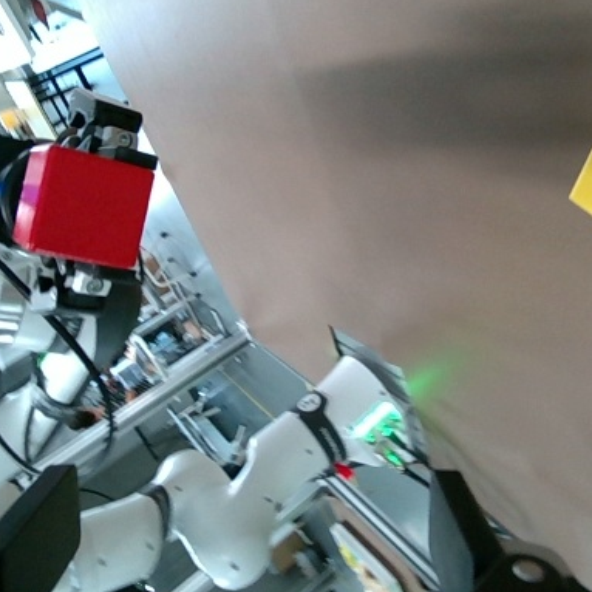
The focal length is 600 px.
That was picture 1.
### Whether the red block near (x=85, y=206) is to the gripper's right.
no

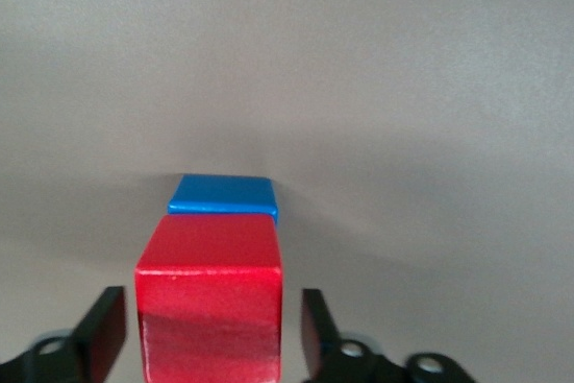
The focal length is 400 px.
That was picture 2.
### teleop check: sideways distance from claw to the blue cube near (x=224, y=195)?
Around 0.2 cm to the right.

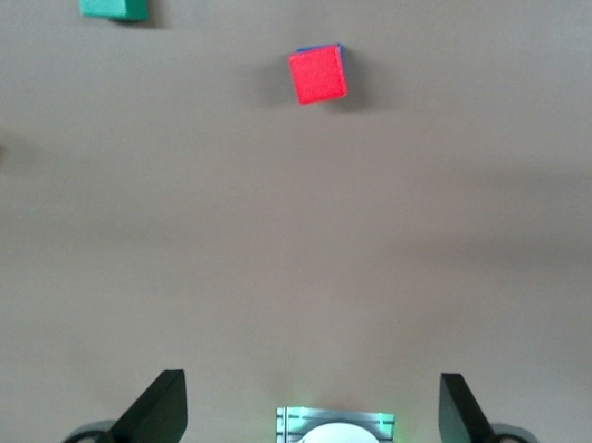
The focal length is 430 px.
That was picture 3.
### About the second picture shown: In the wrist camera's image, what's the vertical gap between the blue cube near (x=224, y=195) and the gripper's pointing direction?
Approximately 3.9 cm up.

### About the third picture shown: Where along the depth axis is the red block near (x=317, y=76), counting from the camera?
Its depth is about 44.6 cm.

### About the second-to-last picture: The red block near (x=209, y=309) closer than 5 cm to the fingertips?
yes

